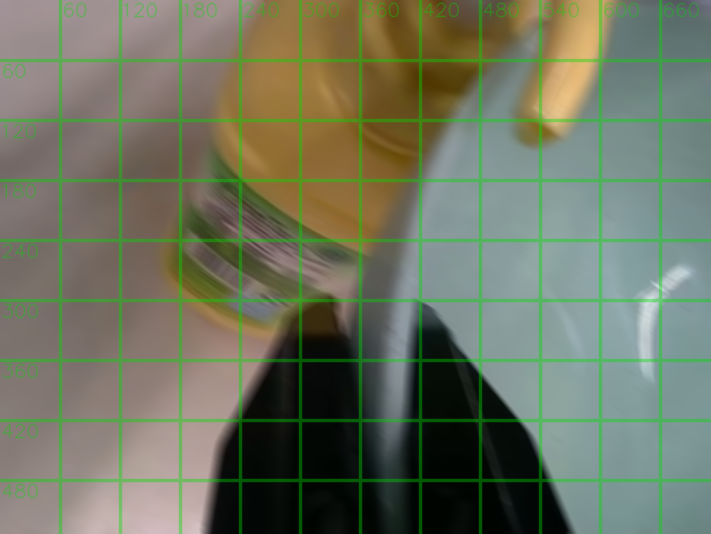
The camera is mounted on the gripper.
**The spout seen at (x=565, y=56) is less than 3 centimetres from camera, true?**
no

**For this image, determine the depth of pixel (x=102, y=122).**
approx. 24.1 centimetres

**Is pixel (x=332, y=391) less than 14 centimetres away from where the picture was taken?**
yes

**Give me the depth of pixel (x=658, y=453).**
approx. 15.3 centimetres

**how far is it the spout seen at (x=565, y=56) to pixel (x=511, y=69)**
approx. 1.1 centimetres

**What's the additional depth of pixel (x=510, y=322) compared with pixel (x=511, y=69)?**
approx. 5.7 centimetres

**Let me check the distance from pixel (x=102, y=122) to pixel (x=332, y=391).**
approx. 22.0 centimetres

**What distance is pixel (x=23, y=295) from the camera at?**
approx. 20.5 centimetres

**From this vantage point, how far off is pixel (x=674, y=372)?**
approx. 15.5 centimetres

